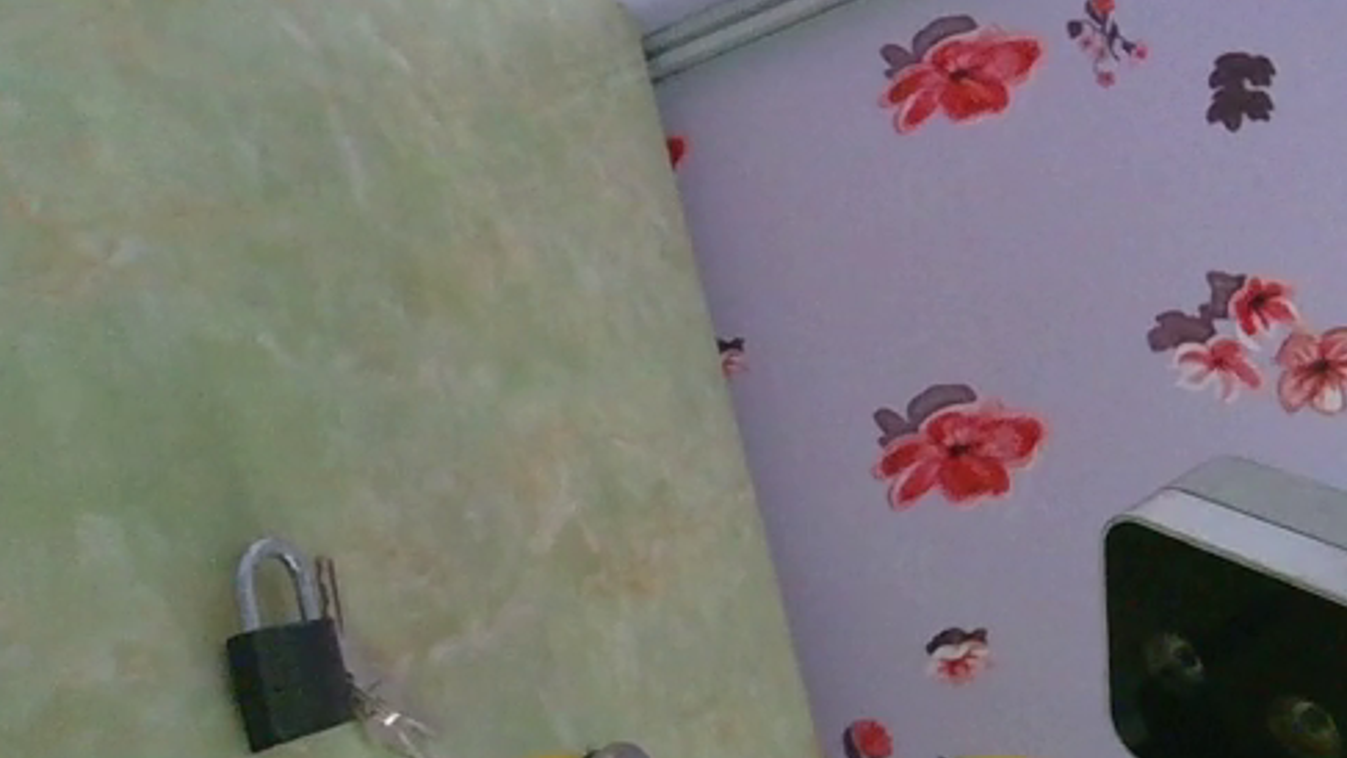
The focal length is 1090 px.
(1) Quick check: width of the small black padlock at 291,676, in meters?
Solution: That'd be about 0.029 m.
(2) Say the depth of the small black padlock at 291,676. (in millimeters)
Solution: Roughly 264 mm.
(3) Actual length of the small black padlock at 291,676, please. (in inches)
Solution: Probably 1.9 in.
